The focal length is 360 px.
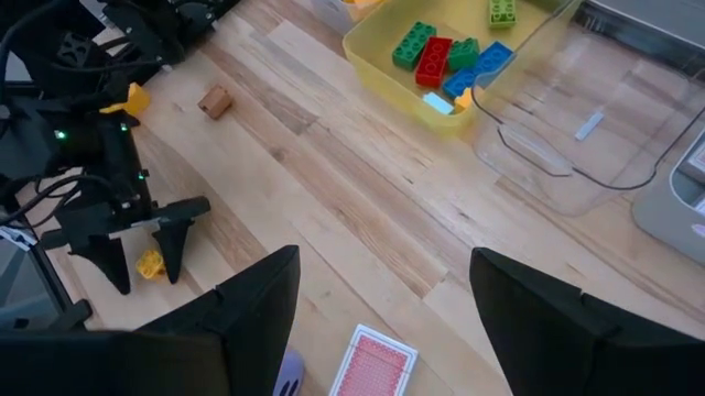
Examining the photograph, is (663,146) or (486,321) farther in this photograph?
(663,146)

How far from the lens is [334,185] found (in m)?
0.453

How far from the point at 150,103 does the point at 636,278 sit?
684 millimetres

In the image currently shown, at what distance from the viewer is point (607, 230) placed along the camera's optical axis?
37.1 cm

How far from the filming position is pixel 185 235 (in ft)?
1.501

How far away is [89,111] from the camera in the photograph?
38.1 cm

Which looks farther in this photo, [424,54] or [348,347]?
[424,54]

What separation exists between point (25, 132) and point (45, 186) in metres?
0.267

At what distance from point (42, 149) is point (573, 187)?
1.795 feet

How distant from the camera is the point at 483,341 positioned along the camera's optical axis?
357 mm

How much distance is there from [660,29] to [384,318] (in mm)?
462

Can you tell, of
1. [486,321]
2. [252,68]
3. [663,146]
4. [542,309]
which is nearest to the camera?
[542,309]

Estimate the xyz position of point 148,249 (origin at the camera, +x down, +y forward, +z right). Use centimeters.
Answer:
(6.6, 47.1, -27.1)

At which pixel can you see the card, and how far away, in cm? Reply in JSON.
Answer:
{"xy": [372, 363], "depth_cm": 36.4}

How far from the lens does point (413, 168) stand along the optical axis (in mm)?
439

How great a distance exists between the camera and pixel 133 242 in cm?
48.0

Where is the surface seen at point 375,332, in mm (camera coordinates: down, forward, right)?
(136, 364, 23)

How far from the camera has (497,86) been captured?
0.408 metres
